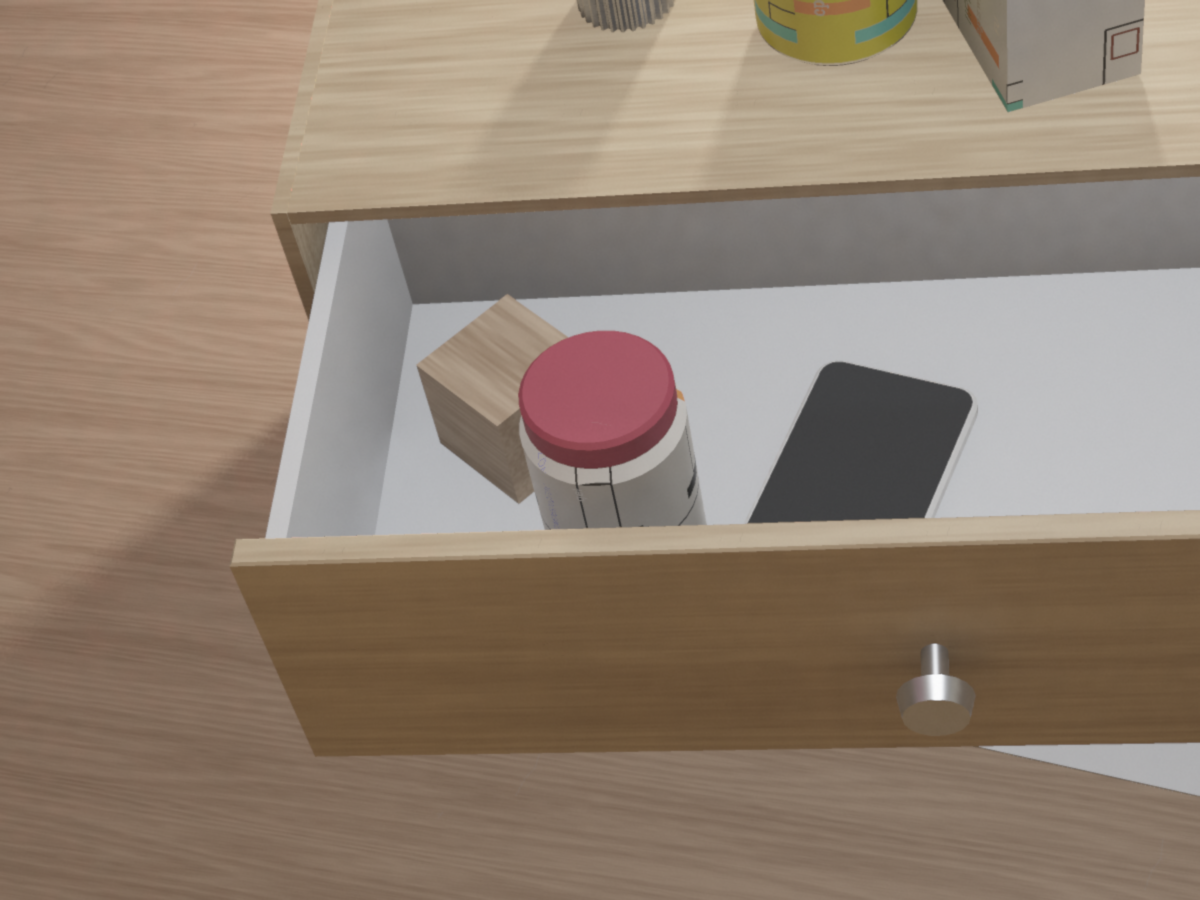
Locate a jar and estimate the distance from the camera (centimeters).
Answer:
[608,435], 83.7 centimeters

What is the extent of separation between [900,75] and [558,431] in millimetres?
207

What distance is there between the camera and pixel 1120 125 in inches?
34.29

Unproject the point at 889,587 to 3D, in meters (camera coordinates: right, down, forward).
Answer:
(0.101, 0.048, 0.790)

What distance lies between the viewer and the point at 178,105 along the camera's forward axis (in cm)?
140.7

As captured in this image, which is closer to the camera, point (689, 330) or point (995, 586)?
point (995, 586)

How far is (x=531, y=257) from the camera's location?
102.7 cm

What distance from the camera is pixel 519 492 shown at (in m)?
0.97

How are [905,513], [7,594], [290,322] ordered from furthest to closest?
[290,322] > [7,594] > [905,513]

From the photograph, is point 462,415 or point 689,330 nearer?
point 462,415

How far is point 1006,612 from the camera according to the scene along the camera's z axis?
79.7cm

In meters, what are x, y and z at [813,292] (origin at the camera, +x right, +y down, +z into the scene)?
(0.096, -0.071, 1.026)

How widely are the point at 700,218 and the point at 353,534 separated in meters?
0.21

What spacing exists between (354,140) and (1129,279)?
346 millimetres

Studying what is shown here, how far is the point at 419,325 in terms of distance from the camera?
1.05 m

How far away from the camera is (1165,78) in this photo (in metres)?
0.88

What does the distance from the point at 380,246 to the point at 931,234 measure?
0.795 feet

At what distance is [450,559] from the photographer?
796 millimetres
